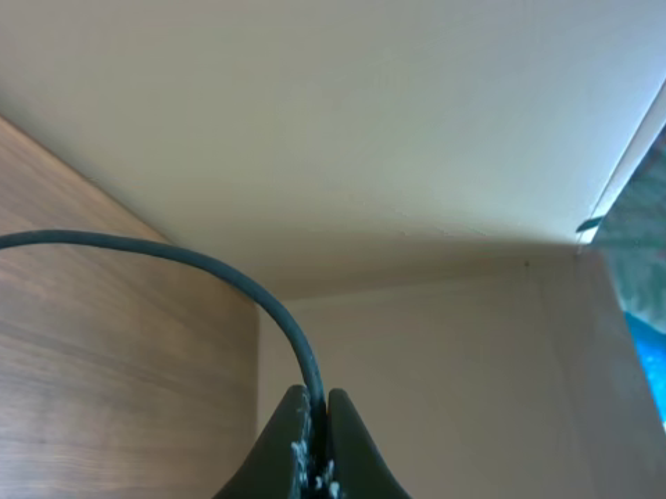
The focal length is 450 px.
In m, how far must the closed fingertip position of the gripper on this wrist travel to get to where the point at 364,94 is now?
0.49

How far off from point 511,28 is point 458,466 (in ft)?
2.50

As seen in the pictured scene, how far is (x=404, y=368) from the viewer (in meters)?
0.97

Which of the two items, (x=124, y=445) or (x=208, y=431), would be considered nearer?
(x=124, y=445)

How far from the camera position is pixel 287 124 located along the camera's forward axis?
0.56 metres

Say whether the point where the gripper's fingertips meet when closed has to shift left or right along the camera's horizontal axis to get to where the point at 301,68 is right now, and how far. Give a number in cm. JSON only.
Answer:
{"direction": "left", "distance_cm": 3.1}

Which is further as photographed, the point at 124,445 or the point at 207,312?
the point at 207,312

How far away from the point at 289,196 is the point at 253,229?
0.395 feet

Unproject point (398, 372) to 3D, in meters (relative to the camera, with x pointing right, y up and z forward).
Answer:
(0.141, -0.264, 0.973)

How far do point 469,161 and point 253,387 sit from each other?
675 mm

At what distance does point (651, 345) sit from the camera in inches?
89.22

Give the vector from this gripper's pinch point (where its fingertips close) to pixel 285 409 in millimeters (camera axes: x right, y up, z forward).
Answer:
(-5, 5, -15)

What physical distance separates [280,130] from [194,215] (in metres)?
0.25

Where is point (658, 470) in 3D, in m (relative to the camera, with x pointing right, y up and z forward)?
(0.563, -0.383, 0.785)

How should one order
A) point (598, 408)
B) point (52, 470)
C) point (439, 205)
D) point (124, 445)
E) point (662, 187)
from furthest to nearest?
point (662, 187)
point (598, 408)
point (439, 205)
point (124, 445)
point (52, 470)

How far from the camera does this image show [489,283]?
1.00 metres

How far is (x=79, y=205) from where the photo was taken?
58.7cm

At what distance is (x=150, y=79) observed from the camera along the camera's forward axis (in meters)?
0.48

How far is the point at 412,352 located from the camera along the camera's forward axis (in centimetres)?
98.3

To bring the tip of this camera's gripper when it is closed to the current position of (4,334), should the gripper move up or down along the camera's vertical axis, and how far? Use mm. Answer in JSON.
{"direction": "down", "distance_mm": 55}

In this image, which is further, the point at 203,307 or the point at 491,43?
the point at 203,307

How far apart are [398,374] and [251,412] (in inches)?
13.06

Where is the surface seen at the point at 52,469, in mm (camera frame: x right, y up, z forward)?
(-311, -244, 485)

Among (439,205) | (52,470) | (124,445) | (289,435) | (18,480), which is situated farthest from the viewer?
(439,205)

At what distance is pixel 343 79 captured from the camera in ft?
1.66

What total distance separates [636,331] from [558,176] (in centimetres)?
206.8

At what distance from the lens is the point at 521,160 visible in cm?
67.3
